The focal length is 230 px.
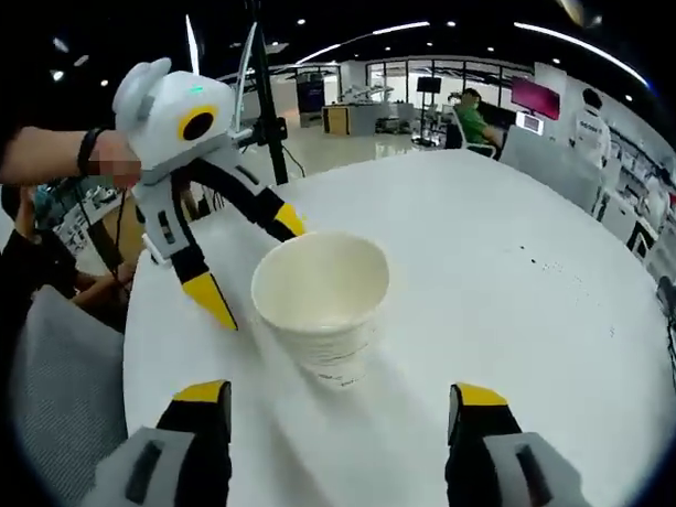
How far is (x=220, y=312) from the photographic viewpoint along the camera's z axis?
0.474ft

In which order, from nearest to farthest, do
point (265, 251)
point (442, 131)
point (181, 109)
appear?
1. point (181, 109)
2. point (265, 251)
3. point (442, 131)

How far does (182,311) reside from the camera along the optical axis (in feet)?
0.830

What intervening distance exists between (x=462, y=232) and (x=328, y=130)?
5.192 meters

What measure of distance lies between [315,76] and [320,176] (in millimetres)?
5861

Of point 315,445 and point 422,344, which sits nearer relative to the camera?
point 315,445

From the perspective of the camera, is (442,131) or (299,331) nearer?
(299,331)

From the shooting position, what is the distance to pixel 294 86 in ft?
15.400

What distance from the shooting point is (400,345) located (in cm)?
20.5

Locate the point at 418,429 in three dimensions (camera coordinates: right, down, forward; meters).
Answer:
(0.066, 0.141, 0.139)

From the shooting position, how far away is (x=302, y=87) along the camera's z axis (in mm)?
4714

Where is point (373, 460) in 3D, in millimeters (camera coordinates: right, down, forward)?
(27, 157, 123)

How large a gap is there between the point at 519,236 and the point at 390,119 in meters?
4.996

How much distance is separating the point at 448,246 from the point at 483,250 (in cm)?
6.1

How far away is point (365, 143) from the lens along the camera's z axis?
3.829 m

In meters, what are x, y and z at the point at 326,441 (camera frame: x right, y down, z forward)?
(-0.009, 0.148, 0.139)

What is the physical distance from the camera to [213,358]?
0.659 feet

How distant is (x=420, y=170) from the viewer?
0.581m

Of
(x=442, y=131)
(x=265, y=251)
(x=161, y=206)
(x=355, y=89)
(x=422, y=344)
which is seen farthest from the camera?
(x=355, y=89)

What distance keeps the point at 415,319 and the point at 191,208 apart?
2.049 metres

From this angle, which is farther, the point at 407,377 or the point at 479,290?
the point at 479,290

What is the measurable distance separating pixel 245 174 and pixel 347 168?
1.589ft

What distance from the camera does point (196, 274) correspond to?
140 millimetres
